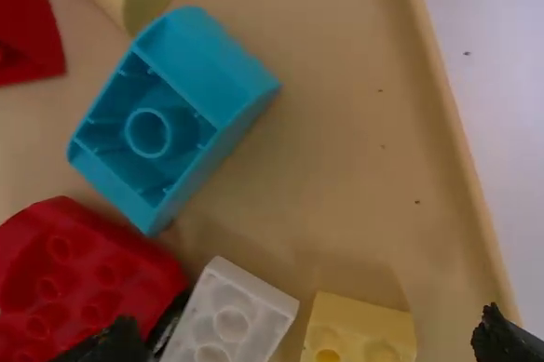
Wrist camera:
Looking down the gripper's axis, the fingertips are behind the long white block at (220, 335) by 1.7 centimeters.
Lining my fingers up with the long white block at (220, 335) takes a sideways move of 2.7 centimeters to the left.
